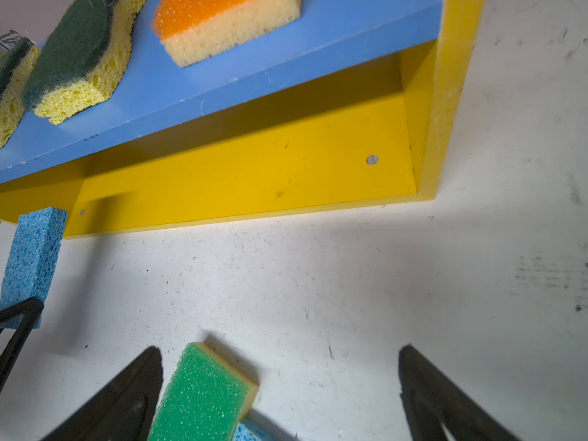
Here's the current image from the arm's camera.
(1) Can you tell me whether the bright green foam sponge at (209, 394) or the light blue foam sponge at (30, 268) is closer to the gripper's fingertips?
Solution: bright green foam sponge
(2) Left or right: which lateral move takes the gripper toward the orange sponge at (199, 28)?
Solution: left
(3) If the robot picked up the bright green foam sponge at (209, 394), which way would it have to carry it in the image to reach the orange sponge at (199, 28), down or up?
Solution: up
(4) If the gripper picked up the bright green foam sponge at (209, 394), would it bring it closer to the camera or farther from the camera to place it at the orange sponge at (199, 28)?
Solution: closer
